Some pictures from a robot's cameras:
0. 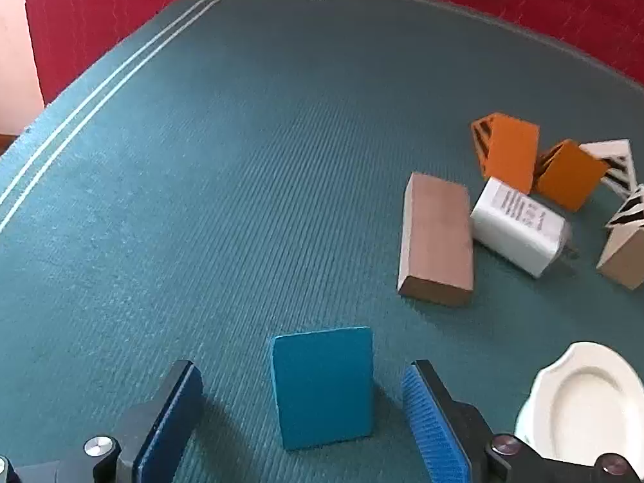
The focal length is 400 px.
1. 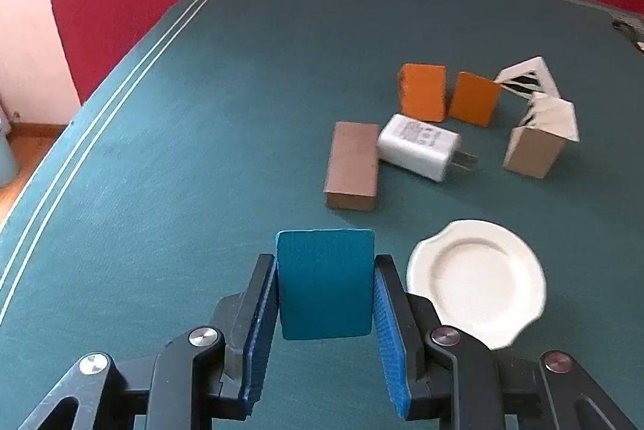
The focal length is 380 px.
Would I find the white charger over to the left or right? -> right
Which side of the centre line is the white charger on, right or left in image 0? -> right
